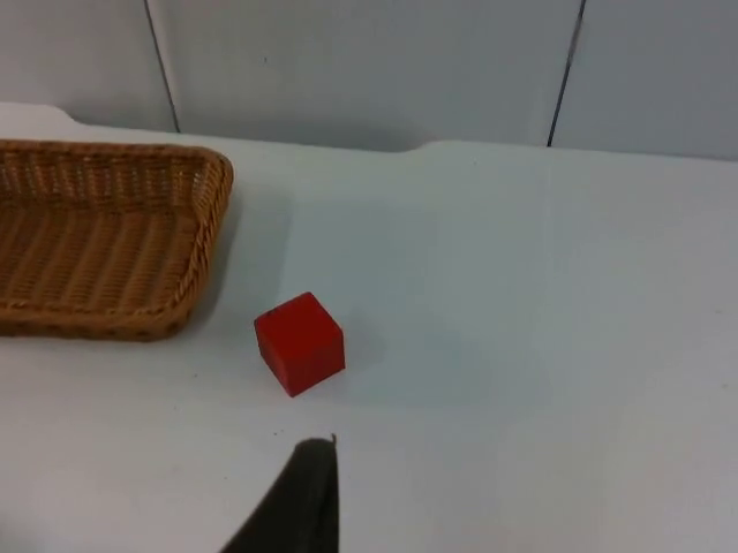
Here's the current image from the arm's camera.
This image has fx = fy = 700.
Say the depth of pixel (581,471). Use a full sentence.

Pixel (581,471) lies at roughly 19.2 inches from the camera.

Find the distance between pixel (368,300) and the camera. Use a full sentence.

From the lens, pixel (368,300) is about 23.3 inches away.

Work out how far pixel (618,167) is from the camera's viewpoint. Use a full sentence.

Measured from the camera, pixel (618,167) is 27.6 inches away.

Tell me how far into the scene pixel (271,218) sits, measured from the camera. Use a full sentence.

The picture puts pixel (271,218) at a depth of 25.9 inches.

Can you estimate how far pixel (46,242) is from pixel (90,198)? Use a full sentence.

As the crow flies, pixel (90,198) to pixel (46,242) is 2.2 inches.

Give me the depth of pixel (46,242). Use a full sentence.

Along the camera's viewing axis, pixel (46,242) is 24.4 inches out.

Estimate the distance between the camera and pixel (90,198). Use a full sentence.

The camera sees pixel (90,198) at a depth of 25.4 inches.

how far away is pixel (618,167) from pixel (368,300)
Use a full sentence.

In the real scene, pixel (368,300) and pixel (618,167) are separated by 11.8 inches, point to point.

